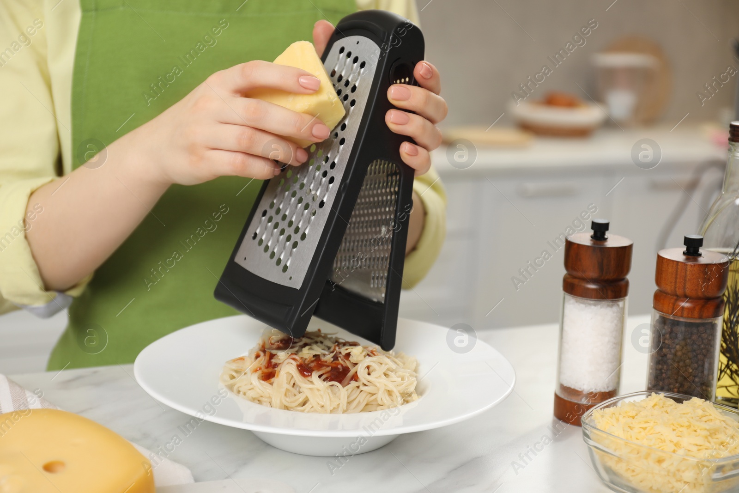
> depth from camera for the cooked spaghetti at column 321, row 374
Around 77.3 centimetres.
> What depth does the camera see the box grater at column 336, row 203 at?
Roughly 72.9 centimetres.
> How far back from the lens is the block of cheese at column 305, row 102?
I'd say 73.8 centimetres.
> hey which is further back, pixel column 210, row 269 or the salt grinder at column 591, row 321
My answer is pixel column 210, row 269.
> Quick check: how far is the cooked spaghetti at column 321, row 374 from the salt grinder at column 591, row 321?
20.5 centimetres
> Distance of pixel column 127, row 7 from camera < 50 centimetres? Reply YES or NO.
NO
